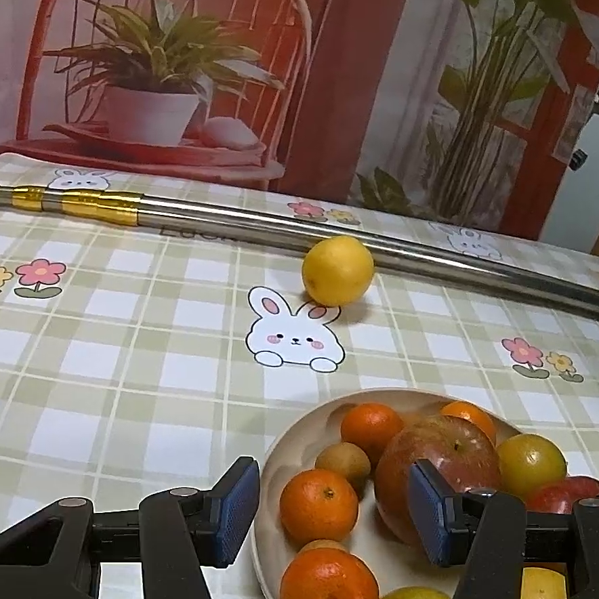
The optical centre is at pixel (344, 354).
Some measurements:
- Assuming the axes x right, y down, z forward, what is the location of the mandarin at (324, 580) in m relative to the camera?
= (-0.003, 0.085, 0.174)
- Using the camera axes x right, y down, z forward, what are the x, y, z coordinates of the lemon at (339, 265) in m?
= (0.006, -0.064, 0.380)
